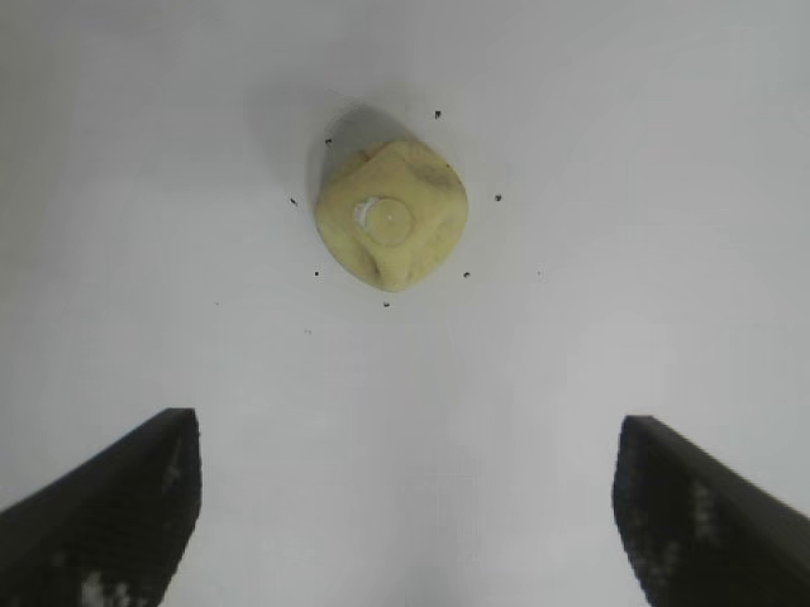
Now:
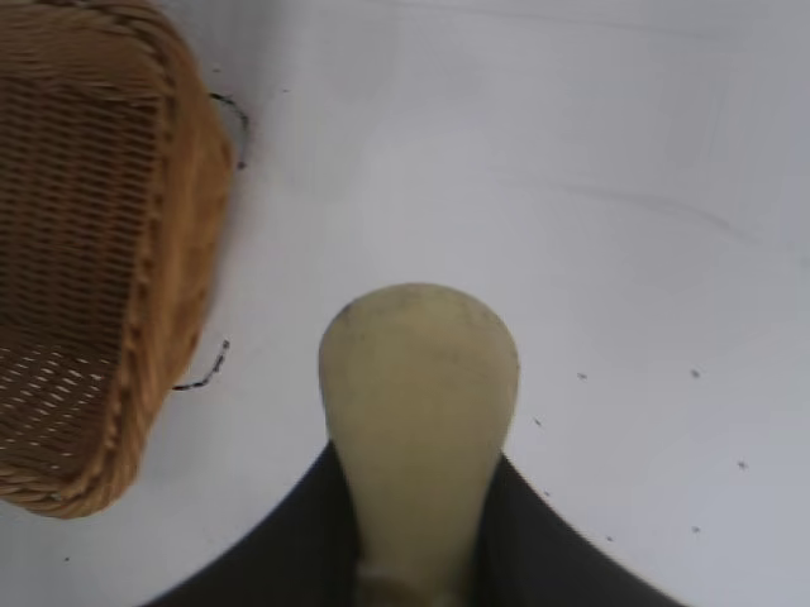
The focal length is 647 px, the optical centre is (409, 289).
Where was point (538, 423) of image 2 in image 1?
[261, 182]
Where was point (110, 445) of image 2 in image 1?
out of view
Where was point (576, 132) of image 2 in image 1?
out of view
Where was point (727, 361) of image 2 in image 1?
[429, 72]
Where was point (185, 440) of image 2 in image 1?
out of view
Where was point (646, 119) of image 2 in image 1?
out of view
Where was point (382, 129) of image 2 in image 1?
out of view
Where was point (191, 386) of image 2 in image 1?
out of view
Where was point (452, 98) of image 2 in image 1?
out of view
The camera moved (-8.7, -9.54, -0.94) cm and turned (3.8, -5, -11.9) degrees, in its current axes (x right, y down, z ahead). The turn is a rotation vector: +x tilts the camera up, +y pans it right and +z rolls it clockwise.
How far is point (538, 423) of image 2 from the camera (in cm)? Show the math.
Same point in image 1: (261, 182)
Lens distortion: small
Without the rotation = (261, 182) rotated by (-3.8, 5, 11.9) degrees = (340, 205)
Shift in y = 205 - 423 = -218 px
Pixels from centre = 205 - 289 = -84 px
Depth = (focal length × move down - pixels from centre × move ahead) / shift = (647 × (-9.54) - (-84) × (-0.94)) / (-218) = (-6172.38 - 78.96) / (-218) = -6251.34 / (-218) = 28.7 cm
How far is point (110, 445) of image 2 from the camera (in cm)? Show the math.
Same point in image 1: out of view, so can't triangulate
Depth ≈ 22.2 cm
